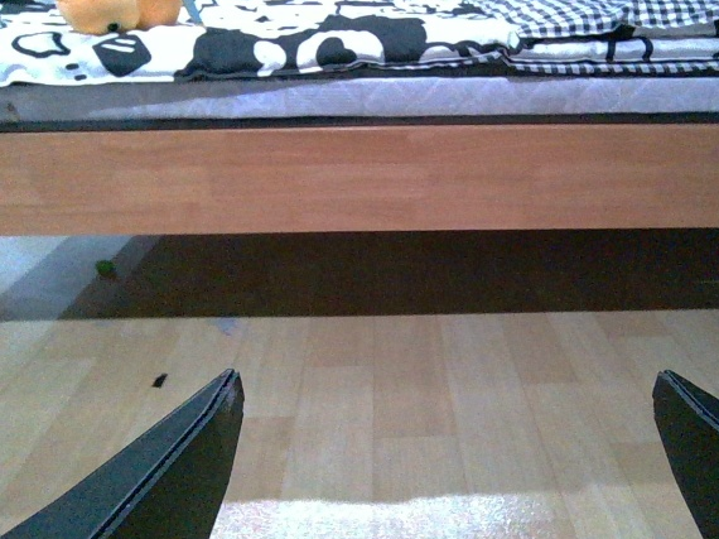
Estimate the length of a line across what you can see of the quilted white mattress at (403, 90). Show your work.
True size ≈ 5.6 cm
Endpoints: (403, 77), (403, 116)
Size in the image = 116 - 77 = 39 px
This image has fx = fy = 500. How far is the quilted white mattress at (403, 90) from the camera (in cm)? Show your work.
Depth = focal length * true size / size in the image = 500 * 5.6 / 39 = 71.8 cm
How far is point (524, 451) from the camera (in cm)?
76.1
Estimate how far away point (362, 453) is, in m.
0.76
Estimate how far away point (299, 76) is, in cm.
73.8
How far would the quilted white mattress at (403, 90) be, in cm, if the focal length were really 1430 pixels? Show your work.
Depth = focal length * true size / size in the image = 1430 * 5.6 / 39 = 205.3 cm
